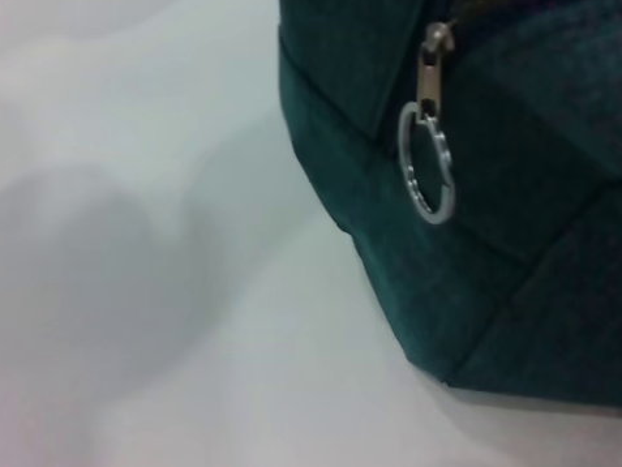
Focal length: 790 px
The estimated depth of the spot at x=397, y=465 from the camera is 0.244 metres.
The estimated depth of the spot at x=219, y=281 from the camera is 0.303 metres.
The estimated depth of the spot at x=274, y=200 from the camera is 0.334 metres.
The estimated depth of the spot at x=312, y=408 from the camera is 0.260 metres.
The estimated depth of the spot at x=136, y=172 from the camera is 0.358 metres.
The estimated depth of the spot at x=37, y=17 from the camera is 0.482 metres.
